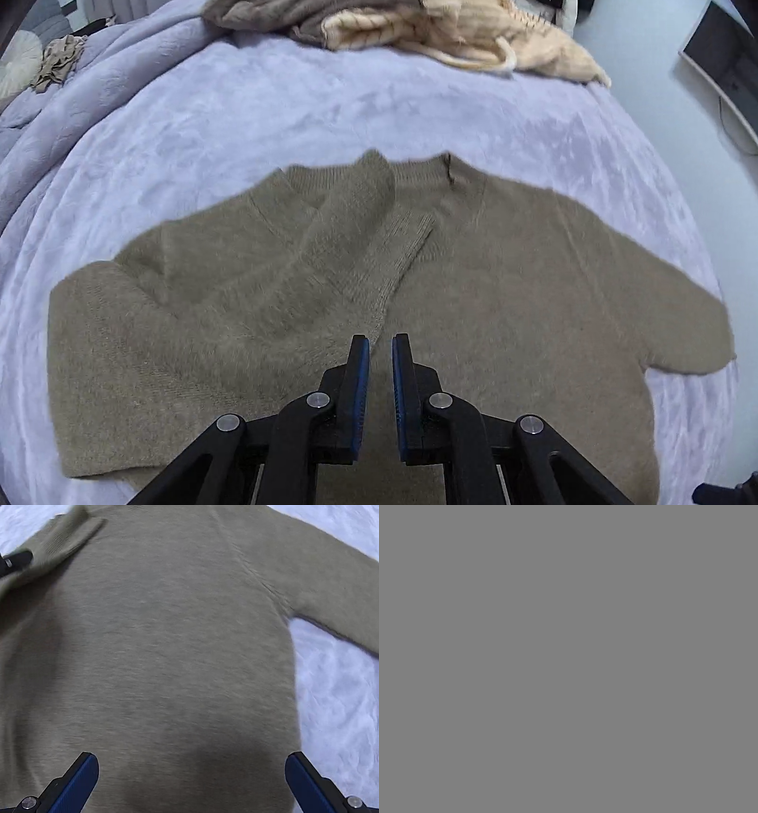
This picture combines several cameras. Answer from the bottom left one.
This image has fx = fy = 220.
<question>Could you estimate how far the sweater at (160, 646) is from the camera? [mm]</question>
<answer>199</answer>
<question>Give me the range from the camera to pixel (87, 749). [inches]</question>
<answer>7.1</answer>
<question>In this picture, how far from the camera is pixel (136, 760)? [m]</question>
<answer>0.176</answer>
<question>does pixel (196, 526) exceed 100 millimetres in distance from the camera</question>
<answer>yes</answer>
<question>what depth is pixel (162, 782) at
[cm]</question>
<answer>16.9</answer>
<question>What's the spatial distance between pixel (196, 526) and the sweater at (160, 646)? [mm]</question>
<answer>149</answer>
